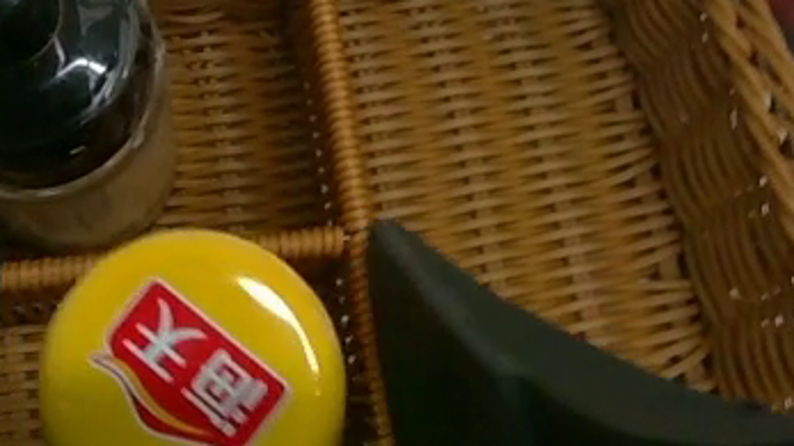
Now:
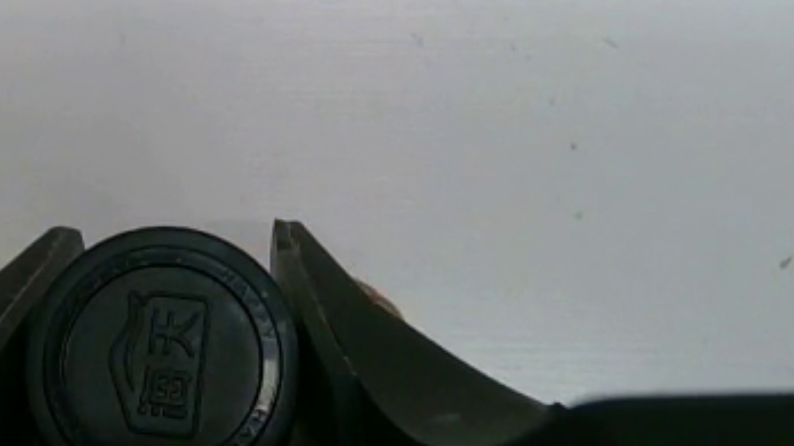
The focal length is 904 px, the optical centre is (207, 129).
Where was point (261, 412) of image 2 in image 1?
moved
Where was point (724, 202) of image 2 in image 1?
out of view
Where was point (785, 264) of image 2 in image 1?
out of view
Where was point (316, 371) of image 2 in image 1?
on the gripper
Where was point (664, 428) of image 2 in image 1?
on the gripper
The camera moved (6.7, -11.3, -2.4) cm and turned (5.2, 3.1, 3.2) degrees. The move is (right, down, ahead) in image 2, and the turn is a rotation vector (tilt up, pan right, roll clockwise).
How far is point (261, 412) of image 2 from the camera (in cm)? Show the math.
In image 1: it moved, so can't triangulate
Estimated depth ≈ 9.3 cm
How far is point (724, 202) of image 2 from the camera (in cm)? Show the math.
In image 1: out of view, so can't triangulate
Estimated depth ≈ 38.4 cm
